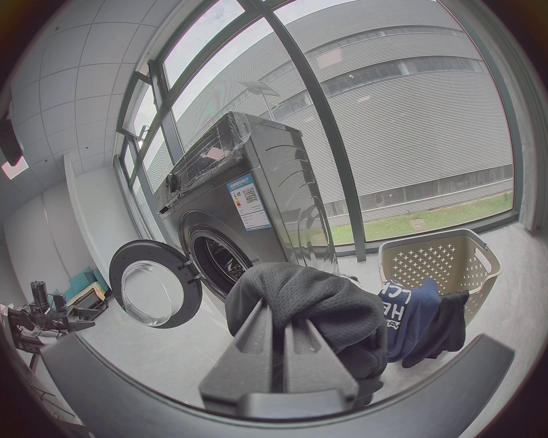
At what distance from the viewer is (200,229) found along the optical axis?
0.44 meters

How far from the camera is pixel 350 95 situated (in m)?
0.65

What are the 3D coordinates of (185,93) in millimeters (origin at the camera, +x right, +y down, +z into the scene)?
(-938, -1323, 1134)

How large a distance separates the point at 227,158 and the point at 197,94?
59.96 inches

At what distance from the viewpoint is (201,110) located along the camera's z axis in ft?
3.73

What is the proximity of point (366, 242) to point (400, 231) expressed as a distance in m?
0.25

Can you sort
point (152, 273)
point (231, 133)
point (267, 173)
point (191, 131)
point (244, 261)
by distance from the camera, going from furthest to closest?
point (191, 131), point (152, 273), point (244, 261), point (267, 173), point (231, 133)

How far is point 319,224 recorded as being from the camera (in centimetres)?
51.6

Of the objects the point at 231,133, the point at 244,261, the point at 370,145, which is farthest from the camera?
the point at 370,145

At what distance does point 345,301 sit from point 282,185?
11.49 inches

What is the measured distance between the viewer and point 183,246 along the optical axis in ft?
1.90

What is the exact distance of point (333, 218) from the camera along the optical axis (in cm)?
100.2

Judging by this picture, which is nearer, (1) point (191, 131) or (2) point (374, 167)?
(2) point (374, 167)

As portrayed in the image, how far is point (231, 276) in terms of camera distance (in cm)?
64.3

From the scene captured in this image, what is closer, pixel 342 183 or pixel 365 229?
pixel 342 183

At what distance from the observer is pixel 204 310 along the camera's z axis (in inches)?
38.29

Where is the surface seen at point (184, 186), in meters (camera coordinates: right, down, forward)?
(-0.246, -0.087, 0.366)

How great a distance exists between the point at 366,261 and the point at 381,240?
0.630 feet

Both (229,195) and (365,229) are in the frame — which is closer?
(229,195)

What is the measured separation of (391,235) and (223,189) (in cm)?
110.8

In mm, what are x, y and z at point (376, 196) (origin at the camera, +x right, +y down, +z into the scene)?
(656, -136, 835)

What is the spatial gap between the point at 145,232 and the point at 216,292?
380.9 centimetres

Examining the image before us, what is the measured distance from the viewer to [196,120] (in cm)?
121.6
